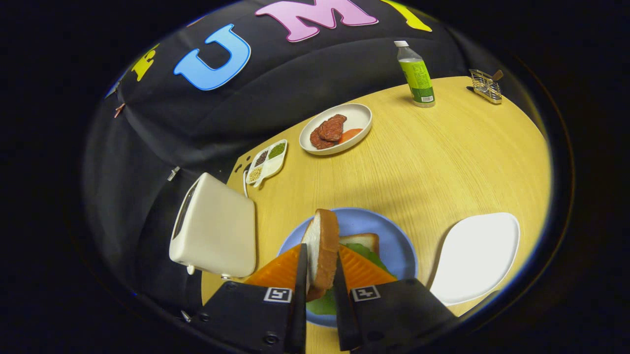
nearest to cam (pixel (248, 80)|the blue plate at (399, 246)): the blue plate at (399, 246)
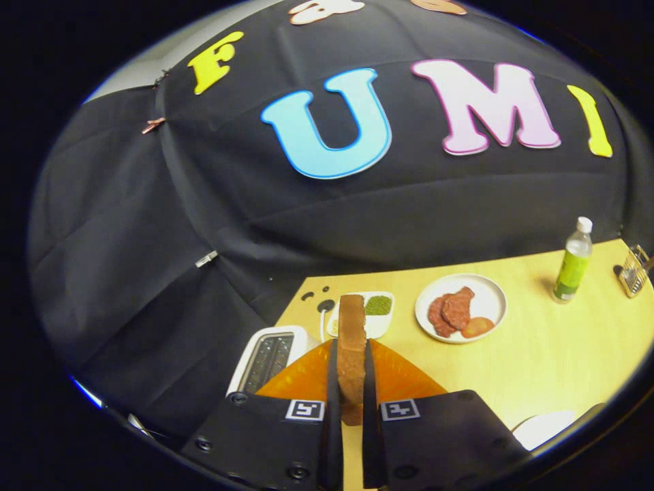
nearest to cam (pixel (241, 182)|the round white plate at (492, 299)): the round white plate at (492, 299)
